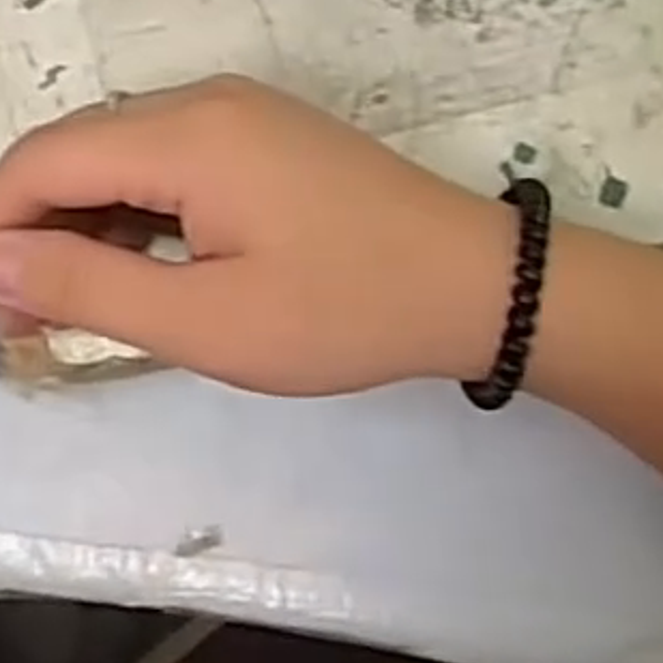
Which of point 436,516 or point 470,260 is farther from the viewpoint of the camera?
point 436,516

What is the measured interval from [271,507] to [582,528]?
79 millimetres

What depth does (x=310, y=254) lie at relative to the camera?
0.868ft

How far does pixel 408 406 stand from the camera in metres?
0.34

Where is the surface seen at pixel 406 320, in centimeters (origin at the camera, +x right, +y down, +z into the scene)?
(1.5, -0.2, 26.5)

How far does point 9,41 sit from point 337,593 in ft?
0.54

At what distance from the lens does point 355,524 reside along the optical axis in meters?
0.34

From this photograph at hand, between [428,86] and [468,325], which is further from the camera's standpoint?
[428,86]

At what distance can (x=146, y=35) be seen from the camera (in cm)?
32.7

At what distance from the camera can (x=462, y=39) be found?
0.32m

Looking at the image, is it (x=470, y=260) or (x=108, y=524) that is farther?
(x=108, y=524)

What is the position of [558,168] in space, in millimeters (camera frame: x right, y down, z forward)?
(57, -41, 324)

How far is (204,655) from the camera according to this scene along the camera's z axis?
493 mm

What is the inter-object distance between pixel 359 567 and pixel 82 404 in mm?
83

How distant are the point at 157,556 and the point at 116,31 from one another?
136 mm

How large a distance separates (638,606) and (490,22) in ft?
0.50

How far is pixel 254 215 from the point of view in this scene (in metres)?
0.27

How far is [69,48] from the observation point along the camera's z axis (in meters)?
0.33

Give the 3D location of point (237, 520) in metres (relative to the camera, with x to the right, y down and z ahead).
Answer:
(-0.024, 0.048, 0.341)

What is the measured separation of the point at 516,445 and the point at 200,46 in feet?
0.43

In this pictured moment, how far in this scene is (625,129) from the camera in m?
0.32
